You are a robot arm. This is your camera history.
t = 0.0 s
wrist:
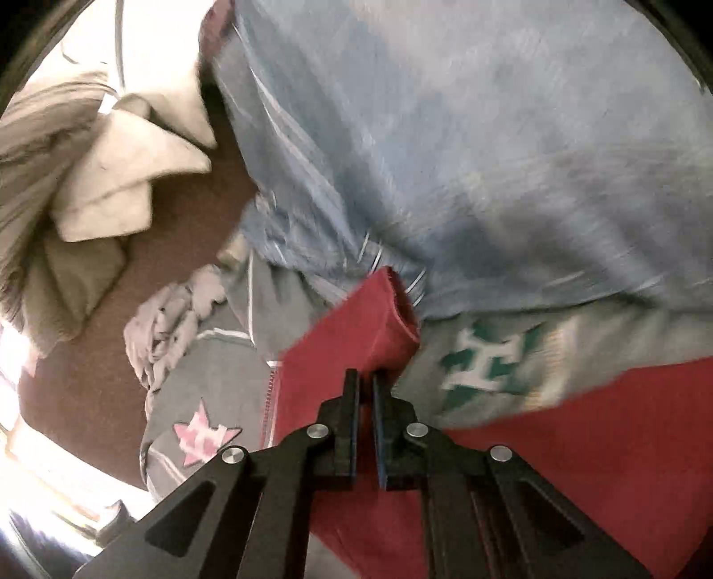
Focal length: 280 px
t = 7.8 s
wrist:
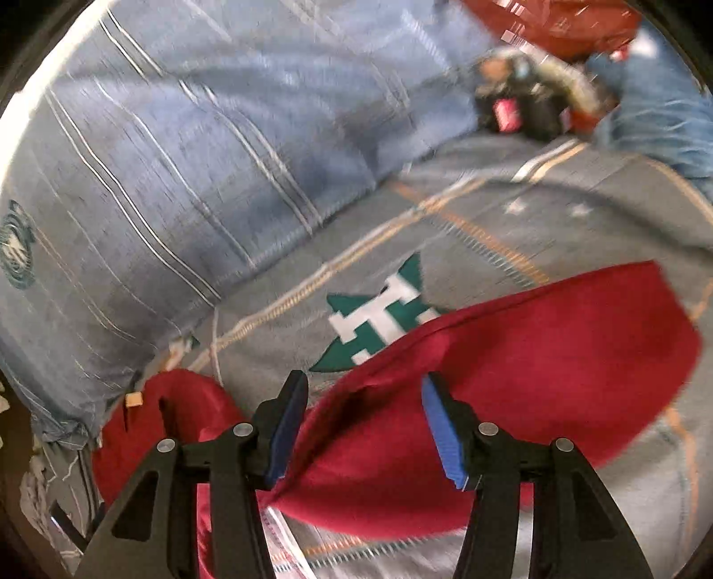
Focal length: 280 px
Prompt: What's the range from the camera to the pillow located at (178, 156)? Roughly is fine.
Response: 8 inches

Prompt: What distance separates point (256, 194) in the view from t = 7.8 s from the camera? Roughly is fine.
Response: 11 inches

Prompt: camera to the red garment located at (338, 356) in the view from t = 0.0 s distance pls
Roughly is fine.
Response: 6 inches

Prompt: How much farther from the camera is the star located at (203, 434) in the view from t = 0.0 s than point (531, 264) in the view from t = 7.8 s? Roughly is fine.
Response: 3 inches

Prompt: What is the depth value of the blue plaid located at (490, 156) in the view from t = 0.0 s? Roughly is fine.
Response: 5 inches

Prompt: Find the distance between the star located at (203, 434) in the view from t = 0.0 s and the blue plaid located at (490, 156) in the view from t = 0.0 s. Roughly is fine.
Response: 14 inches

